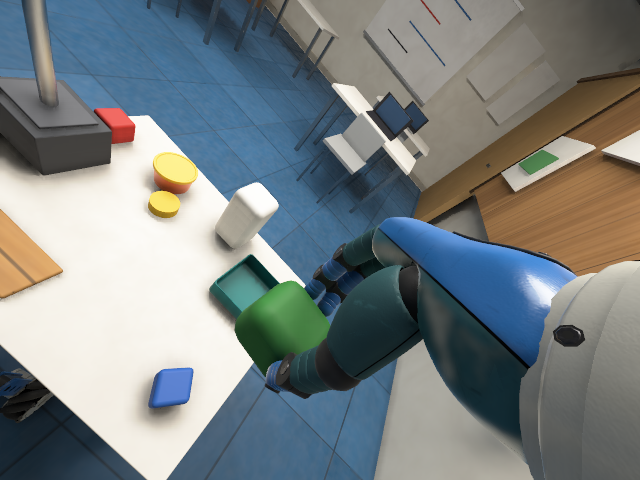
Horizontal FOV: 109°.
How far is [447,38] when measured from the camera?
11.667ft

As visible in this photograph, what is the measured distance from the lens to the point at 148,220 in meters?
0.54

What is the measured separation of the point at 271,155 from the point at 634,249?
2272 millimetres

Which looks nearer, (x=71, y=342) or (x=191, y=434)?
(x=71, y=342)

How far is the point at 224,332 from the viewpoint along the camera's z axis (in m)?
0.53

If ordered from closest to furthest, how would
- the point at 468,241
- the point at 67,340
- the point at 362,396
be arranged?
the point at 468,241, the point at 67,340, the point at 362,396

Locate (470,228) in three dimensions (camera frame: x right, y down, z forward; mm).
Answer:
(1714, -131, 2610)

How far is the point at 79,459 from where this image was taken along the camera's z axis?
0.71 metres

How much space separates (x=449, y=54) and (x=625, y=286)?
199.10 inches

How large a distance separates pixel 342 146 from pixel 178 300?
1815 mm

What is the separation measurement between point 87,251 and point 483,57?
514.7 cm

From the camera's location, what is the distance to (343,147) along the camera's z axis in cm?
197.4

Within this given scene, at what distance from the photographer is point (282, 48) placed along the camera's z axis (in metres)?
3.78

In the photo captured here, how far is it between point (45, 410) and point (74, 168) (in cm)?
78.9

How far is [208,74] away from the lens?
83.88 inches

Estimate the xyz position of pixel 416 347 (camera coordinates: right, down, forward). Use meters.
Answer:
(0.743, 0.827, 1.764)

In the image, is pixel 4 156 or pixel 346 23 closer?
pixel 4 156

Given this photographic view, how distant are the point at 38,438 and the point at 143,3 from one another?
312.5 centimetres

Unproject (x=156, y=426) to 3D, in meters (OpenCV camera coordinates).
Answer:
(-0.277, 0.316, 0.388)

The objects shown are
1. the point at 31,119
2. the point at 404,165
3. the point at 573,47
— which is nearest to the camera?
the point at 31,119

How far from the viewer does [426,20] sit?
11.692 feet

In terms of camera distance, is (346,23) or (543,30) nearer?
(543,30)

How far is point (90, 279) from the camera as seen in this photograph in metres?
0.43
